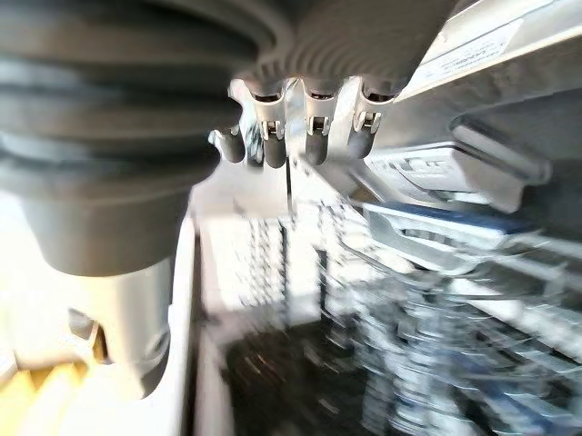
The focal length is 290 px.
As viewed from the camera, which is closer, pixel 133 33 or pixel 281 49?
pixel 133 33

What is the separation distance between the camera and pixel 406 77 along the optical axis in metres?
0.082

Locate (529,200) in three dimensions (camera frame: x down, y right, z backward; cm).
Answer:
(-2.9, 23.3, -26.5)

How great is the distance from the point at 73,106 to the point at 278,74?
4.7 centimetres

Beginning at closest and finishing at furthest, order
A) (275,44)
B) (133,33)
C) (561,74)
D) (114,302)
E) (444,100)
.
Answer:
(133,33), (275,44), (114,302), (561,74), (444,100)

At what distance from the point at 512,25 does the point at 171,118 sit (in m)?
0.237

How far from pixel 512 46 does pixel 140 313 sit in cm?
25.6

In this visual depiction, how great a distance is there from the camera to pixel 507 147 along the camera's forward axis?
241mm

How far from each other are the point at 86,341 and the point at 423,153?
312 millimetres

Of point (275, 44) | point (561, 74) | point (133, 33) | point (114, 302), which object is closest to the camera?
point (133, 33)

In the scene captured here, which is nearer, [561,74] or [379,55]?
[379,55]

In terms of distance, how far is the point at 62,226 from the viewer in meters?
0.062

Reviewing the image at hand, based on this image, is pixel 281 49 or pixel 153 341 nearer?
pixel 281 49

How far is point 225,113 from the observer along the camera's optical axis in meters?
0.062

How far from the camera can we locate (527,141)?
22.5cm

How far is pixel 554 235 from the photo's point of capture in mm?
262

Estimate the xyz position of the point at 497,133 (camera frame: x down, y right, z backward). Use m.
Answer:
(-0.081, 0.181, -0.236)

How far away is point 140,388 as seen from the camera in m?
0.127

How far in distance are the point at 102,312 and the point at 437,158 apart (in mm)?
301

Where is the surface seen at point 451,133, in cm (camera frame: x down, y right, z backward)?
(-9.1, 16.0, -26.4)

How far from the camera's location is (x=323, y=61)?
70 mm

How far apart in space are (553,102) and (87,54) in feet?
0.869

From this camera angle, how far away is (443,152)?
27.0 centimetres
